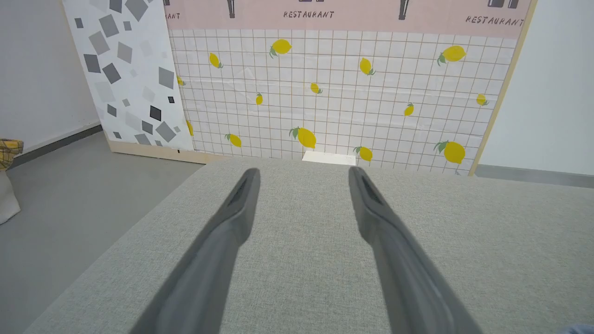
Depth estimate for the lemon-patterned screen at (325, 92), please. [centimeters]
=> 88.2 cm.
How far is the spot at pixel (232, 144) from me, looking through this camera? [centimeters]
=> 108.7 cm.
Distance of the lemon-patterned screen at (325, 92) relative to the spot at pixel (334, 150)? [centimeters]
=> 24.9 cm.
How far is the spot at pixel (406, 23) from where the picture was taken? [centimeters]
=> 72.8 cm.
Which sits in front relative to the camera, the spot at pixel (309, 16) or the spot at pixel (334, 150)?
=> The spot at pixel (309, 16).
